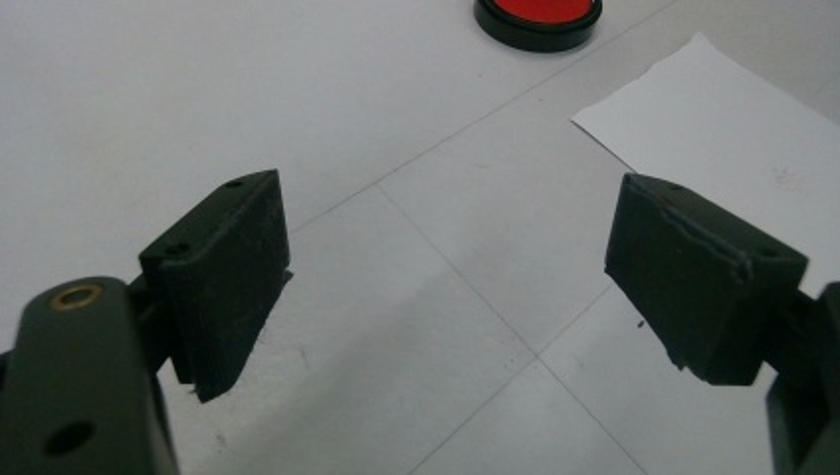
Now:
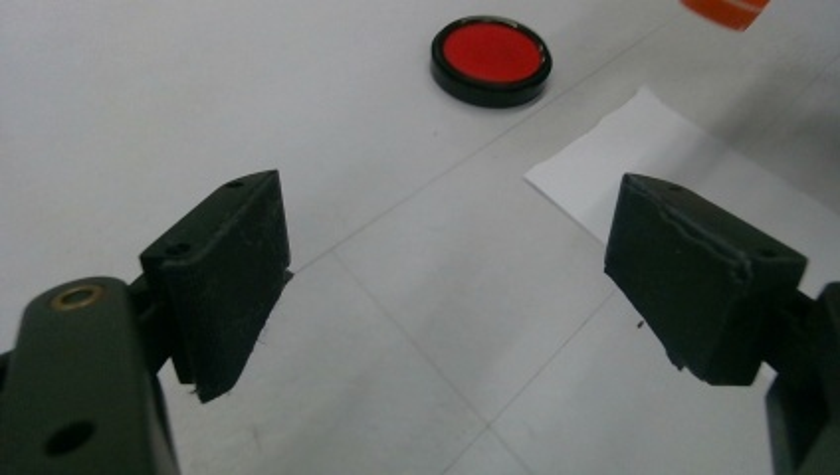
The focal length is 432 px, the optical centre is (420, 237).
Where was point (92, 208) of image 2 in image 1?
[137, 136]
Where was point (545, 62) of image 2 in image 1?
[596, 3]
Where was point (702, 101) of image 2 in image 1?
[760, 50]
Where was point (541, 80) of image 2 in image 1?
[591, 22]
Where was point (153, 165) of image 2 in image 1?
[196, 96]
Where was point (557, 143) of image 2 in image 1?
[606, 87]
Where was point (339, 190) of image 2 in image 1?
[383, 126]
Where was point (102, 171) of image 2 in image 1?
[145, 101]
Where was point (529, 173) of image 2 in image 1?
[577, 116]
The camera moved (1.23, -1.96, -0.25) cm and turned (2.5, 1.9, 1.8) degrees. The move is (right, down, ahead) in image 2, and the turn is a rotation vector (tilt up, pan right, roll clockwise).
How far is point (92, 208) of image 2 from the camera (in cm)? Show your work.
Same point in image 1: (137, 136)
Lens distortion: small
With the camera's turn undone = (137, 136) rotated by (-2.5, -1.9, -1.8) degrees = (116, 163)
Disparity in y = 163 - 208 = -45 px
Pixels from centre = 163 - 237 = -74 px
Depth = (focal length × move down - pixels from centre × move ahead) / disparity = (432 × (-1.96) - (-74) × (-0.25)) / (-45) = (-846.72 - 18.5) / (-45) = -865.22 / (-45) = 19.2 cm
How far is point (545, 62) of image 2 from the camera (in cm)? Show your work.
Same point in image 1: (596, 3)
Lens distortion: small
With the camera's turn undone = (596, 3) rotated by (-2.5, -1.9, -1.8) degrees = (569, 25)
Disparity in y = 25 - 62 = -37 px
Pixels from centre = 25 - 237 = -212 px
Depth = (focal length × move down - pixels from centre × move ahead) / disparity = (432 × (-1.96) - (-212) × (-0.25)) / (-37) = (-846.72 - 53) / (-37) = -899.72 / (-37) = 24.3 cm
